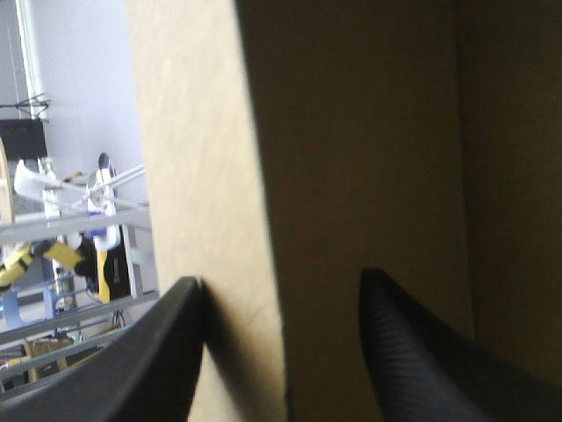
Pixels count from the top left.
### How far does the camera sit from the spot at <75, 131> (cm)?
~401.0 cm

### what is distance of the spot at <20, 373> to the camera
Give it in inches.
~88.5 in

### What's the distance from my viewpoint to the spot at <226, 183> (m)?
~0.102 m

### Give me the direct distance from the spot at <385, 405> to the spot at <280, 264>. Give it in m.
~0.041 m

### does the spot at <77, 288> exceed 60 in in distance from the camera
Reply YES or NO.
YES

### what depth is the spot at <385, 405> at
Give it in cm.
~9.9 cm

